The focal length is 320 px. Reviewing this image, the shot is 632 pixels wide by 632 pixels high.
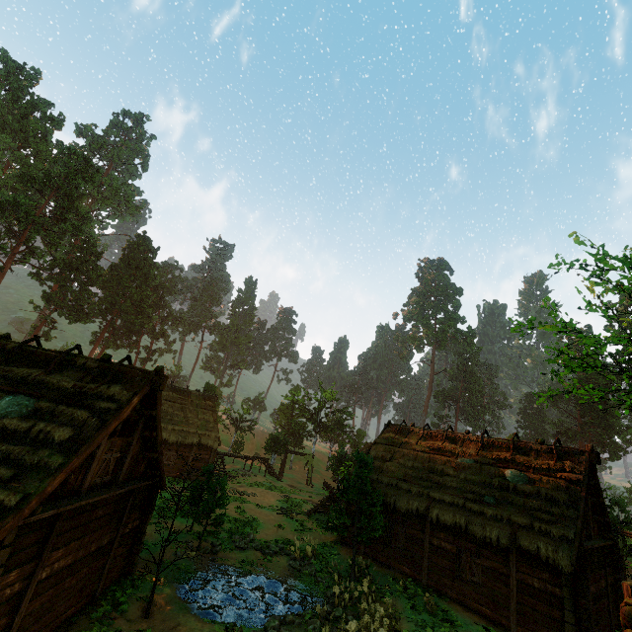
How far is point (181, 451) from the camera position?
29.0m

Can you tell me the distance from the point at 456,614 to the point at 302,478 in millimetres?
33421

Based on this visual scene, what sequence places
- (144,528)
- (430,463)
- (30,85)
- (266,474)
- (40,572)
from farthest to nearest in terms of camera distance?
(30,85)
(266,474)
(430,463)
(144,528)
(40,572)

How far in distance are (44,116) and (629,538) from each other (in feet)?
316

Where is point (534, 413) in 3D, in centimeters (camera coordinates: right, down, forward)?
(4651, 2068, 6719)

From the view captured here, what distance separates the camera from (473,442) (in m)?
19.8

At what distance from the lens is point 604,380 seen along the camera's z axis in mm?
59031

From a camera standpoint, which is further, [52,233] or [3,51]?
[3,51]

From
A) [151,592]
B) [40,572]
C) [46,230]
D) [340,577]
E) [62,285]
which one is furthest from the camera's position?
[46,230]

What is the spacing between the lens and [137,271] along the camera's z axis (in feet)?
169

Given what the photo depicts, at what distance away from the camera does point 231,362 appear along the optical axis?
254ft

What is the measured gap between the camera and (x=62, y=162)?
45250 mm

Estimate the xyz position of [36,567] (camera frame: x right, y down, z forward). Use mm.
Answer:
(-7136, 6406, 8055)

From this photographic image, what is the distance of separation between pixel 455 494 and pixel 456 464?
7.00 ft

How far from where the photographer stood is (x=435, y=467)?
18.9 metres

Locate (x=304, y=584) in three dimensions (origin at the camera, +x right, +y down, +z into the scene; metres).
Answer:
(-0.58, 13.73, 16.19)

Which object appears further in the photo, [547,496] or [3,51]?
[3,51]

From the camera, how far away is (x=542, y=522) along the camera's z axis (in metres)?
13.6

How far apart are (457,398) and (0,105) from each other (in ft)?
328

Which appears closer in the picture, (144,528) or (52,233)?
(144,528)

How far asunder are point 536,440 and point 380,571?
443 inches

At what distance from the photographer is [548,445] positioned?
17.3 meters

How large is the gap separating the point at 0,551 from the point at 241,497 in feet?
70.8
